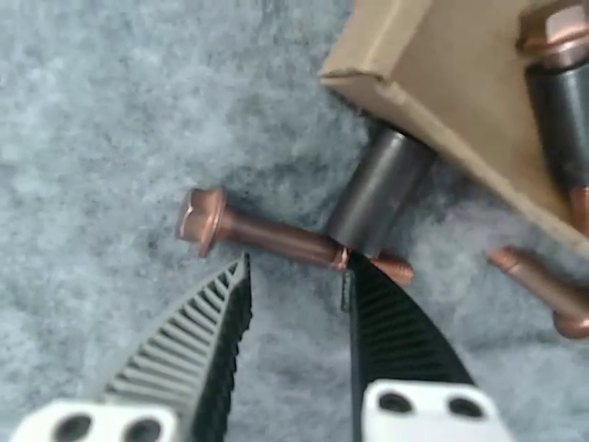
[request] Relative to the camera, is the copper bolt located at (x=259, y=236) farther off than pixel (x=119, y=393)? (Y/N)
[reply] Y
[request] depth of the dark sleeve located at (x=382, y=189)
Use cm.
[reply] Approx. 10.9 cm
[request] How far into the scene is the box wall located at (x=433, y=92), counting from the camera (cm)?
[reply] Approx. 11.2 cm
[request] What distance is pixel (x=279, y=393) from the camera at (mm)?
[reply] Approx. 140 mm
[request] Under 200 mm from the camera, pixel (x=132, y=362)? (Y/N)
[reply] Y
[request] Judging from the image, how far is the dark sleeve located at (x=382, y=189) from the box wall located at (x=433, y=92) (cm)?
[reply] Approx. 3.0 cm
